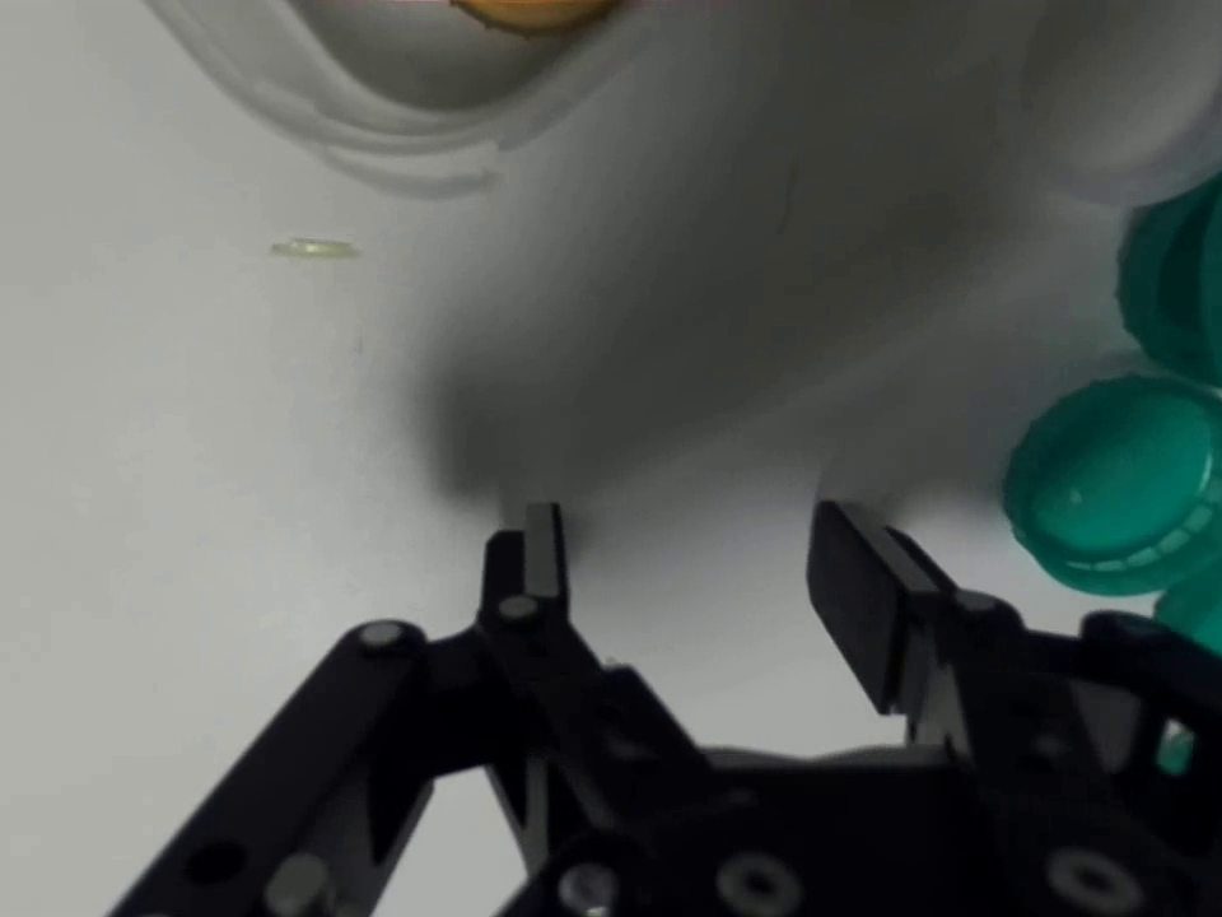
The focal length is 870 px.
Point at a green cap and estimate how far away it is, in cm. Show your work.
Position in the image: (1133, 485)
Opposite edges: (1065, 396), (1201, 567)
Size in the image = sqrt((1201 - 1065)**2 + (567 - 396)**2) = 218 px
Physical size ~ 4.0 cm
Distance from the camera = focal length * physical size / size in the image = 870 * 4.0 / 218 = 16.0 cm
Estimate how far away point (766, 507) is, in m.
0.165
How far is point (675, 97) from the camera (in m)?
0.141
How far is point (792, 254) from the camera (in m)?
0.149
